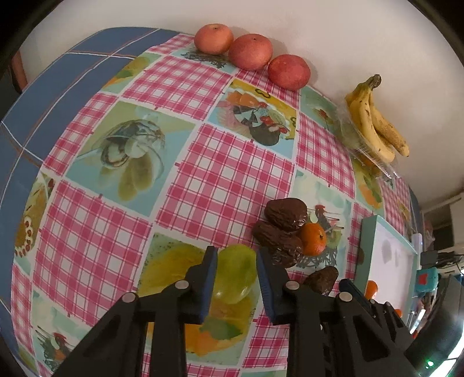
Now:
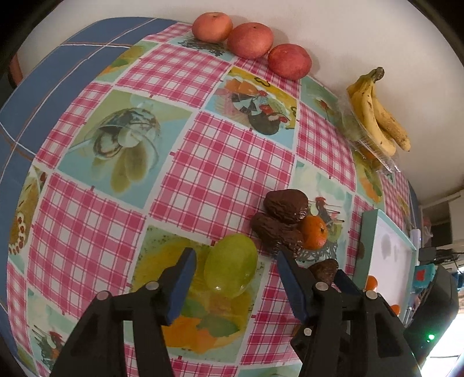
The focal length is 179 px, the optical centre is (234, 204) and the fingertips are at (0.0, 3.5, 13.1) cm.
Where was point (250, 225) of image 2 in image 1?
[252, 232]
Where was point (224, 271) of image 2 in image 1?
[225, 276]
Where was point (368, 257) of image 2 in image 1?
[367, 262]
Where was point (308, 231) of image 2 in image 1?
[307, 238]
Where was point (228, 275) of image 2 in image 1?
[229, 281]
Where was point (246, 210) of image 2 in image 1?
[248, 218]
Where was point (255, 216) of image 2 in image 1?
[256, 224]
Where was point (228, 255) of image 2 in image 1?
[230, 261]
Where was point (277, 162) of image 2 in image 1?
[277, 172]
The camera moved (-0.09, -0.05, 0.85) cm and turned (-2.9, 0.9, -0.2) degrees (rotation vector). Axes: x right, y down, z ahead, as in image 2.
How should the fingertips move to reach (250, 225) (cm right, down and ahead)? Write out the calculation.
In image 1: (252, 232)
Lens distortion: small
Corrected for the turn = (252, 232) rotated by (2.9, -0.9, 0.2) degrees = (249, 223)
Disparity in y = 223 - 225 = -2 px, too small to triangulate
Depth by eye ≈ 16.7 cm
Right of the camera = (x - centre x) * depth / focal length = (250 - 234) * 16.7 / 179 = 1.5 cm
Down from the camera = (y - centre y) * depth / focal length = (225 - 204) * 16.7 / 179 = 2.0 cm
From the fingertips = (right, down, depth) - fingertips = (1.5, 2.0, 16.7) - (0.0, 3.5, 13.1) = (1.5, -1.5, 3.6) cm
Between the fingers? no
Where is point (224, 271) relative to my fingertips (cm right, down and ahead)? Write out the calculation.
In image 1: (225, 276)
Lens distortion: small
Corrected for the turn = (225, 276) rotated by (2.9, -0.9, 0.2) degrees = (222, 266)
Disparity in y = 266 - 271 = -5 px, too small to triangulate
Depth by eye ≈ 11.9 cm
Right of the camera ≈ -0.7 cm
Down from the camera ≈ 4.7 cm
From the fingertips = (right, down, depth) - fingertips = (-0.7, 4.7, 11.9) - (0.0, 3.5, 13.1) = (-0.7, 1.2, -1.2) cm
Between the fingers? yes
